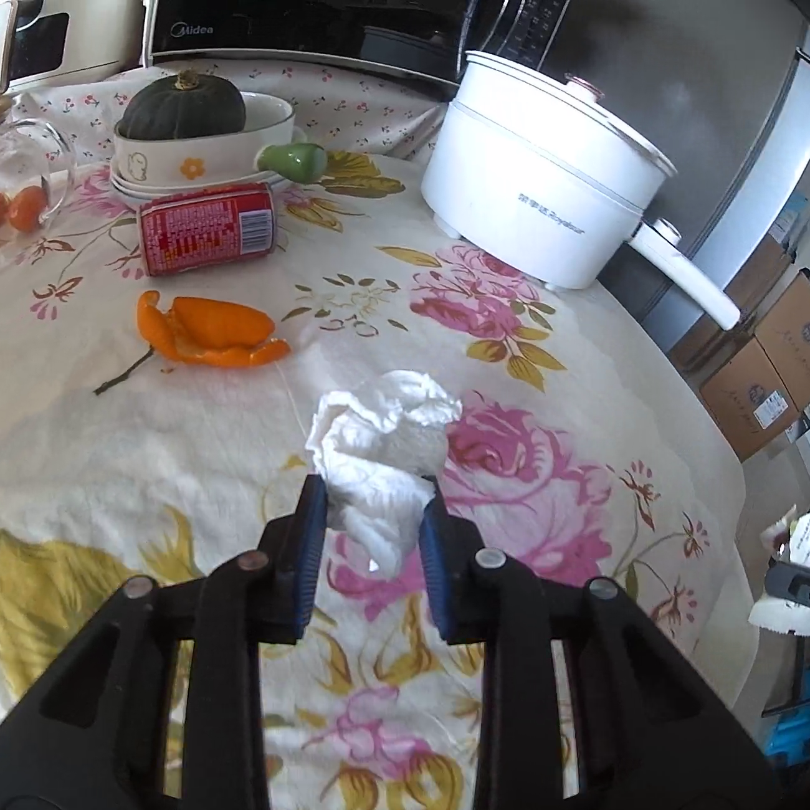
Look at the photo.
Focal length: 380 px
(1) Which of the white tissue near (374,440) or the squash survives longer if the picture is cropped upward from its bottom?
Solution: the squash
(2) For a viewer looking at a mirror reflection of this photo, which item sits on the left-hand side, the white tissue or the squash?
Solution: the white tissue
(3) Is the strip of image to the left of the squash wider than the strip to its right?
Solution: no
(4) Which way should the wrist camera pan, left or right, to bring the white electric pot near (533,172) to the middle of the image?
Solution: right
